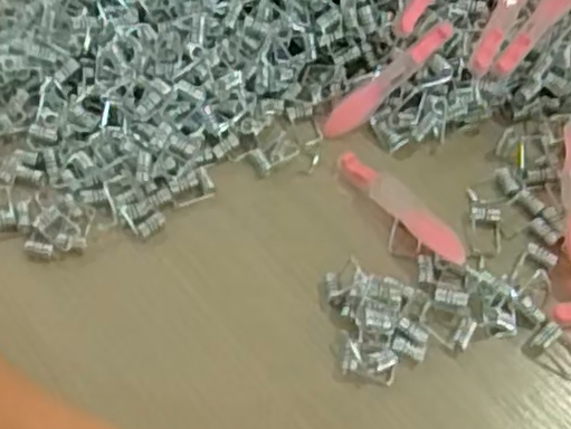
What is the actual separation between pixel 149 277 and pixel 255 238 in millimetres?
53

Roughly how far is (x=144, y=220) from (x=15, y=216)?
62 millimetres

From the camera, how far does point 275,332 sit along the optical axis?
1.093 ft

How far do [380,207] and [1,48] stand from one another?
215 millimetres

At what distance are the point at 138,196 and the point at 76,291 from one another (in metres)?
0.054

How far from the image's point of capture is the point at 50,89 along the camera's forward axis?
15.07 inches

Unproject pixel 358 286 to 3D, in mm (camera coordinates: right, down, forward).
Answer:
(30, 31, 326)

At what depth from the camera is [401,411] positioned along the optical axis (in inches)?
12.62

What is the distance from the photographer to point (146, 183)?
36.2 centimetres

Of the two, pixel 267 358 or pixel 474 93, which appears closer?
pixel 267 358

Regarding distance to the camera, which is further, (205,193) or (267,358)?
(205,193)

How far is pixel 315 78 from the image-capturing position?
403 millimetres

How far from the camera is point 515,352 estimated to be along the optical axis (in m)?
0.333

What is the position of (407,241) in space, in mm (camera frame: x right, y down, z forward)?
(56, 13, 358)

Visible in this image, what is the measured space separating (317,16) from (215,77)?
65 mm

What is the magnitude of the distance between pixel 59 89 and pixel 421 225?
0.633ft

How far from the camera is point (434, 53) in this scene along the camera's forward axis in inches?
15.14

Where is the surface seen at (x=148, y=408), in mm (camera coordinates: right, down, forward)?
(-58, 81, 314)

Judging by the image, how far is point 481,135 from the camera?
0.394 m

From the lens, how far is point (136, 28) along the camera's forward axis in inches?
15.35
